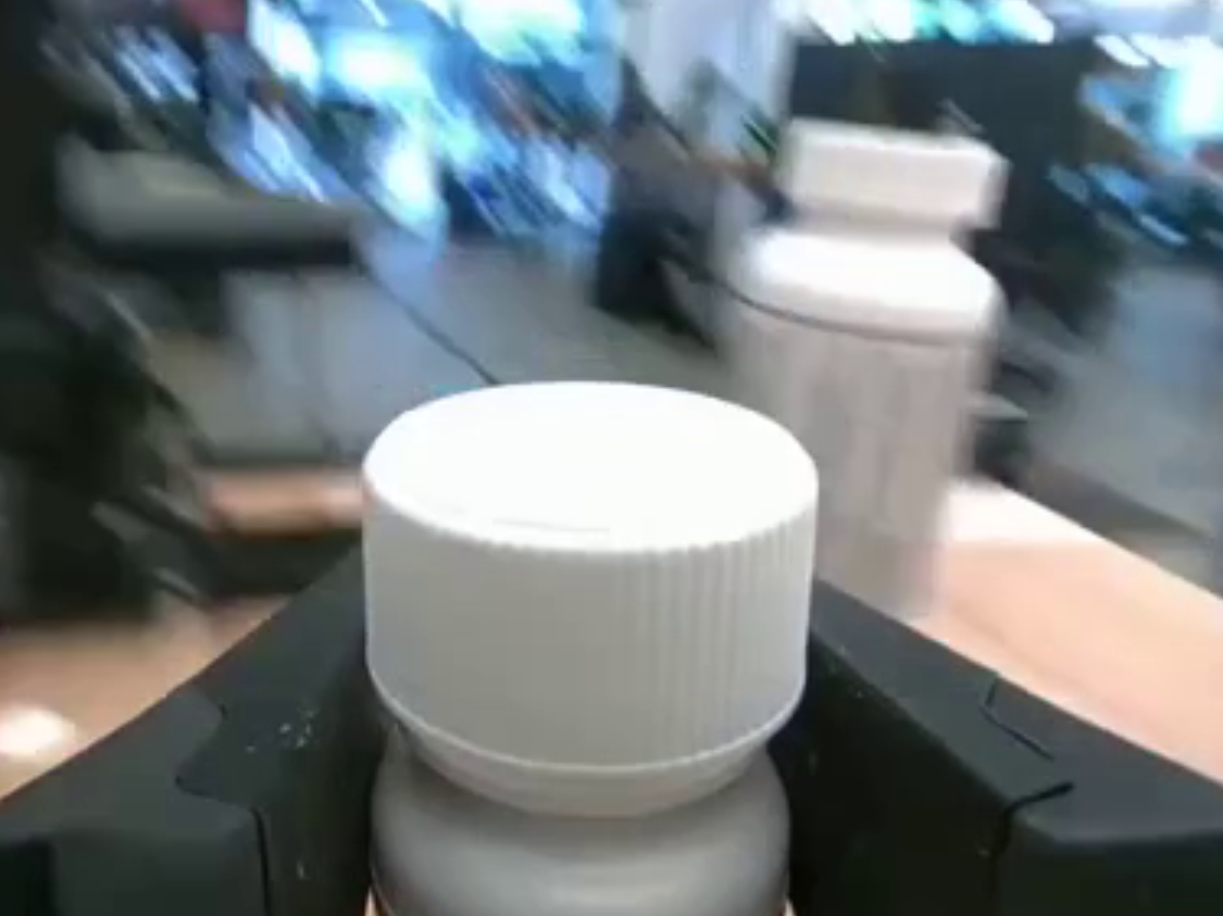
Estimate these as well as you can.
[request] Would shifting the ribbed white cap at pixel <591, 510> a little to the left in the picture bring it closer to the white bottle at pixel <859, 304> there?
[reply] no
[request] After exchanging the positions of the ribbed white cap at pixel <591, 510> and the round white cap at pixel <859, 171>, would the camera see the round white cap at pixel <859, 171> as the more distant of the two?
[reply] no
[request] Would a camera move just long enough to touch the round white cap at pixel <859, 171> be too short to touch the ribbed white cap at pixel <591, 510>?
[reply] no
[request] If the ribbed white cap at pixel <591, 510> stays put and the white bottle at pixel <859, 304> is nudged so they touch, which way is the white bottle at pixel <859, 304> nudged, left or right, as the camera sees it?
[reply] left
